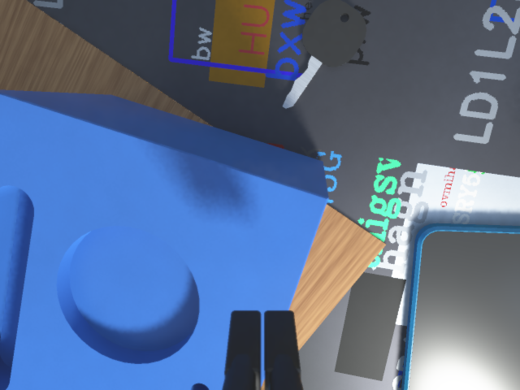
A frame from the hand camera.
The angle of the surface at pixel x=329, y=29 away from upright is 90°.
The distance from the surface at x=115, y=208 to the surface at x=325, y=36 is 12.4 cm.
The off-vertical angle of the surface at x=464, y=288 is 90°.
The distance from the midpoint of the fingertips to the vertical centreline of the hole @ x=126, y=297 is 5.3 cm.
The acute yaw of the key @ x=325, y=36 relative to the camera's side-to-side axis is 56°.
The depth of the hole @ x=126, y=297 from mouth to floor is 0.8 cm.
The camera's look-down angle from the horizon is 75°.
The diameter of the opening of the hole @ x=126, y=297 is 5.4 cm.
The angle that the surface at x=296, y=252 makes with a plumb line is 90°.
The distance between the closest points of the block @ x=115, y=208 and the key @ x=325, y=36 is 2.0 cm.
